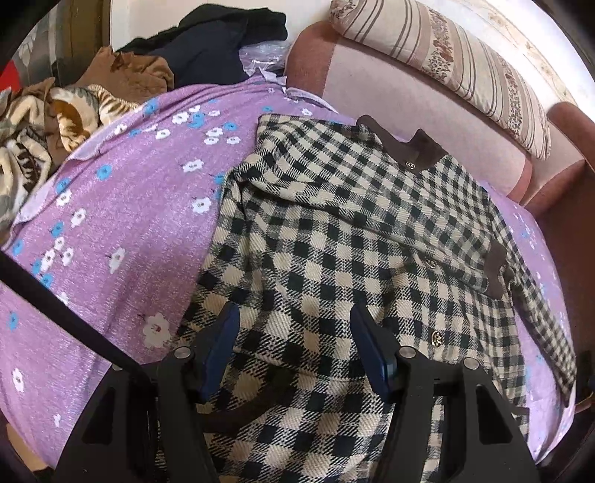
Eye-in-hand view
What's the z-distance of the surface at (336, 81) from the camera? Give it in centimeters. 39.4 cm
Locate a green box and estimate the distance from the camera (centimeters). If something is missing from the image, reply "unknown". unknown
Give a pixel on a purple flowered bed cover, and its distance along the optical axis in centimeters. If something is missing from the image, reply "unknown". (123, 207), 18.4 cm
